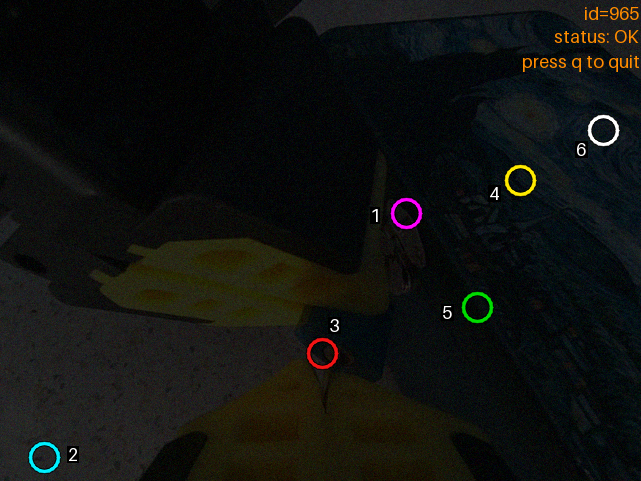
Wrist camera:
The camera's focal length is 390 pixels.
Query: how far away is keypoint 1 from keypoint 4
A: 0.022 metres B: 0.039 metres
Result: B
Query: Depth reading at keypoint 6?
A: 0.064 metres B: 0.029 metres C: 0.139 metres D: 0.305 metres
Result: C
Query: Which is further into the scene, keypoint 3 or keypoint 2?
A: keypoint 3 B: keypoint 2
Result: B
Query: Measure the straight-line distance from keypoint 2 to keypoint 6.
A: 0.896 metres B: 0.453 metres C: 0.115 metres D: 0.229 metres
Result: D
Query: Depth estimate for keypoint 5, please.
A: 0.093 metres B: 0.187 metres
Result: A
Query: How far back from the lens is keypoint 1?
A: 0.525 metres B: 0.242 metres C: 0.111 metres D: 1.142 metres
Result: C
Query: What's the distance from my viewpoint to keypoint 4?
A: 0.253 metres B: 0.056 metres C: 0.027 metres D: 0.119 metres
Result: D
